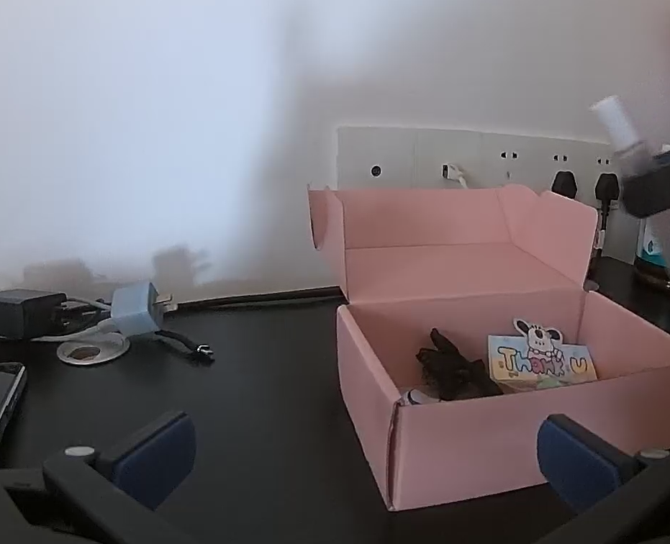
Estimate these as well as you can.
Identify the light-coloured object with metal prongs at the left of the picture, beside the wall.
It is a pale blue-white plug-in power adapter.
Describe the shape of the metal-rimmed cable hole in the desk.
Round, seen as an oval
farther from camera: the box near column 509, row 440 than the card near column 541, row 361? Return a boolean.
false
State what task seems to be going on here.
Packing or unpacking a gift box
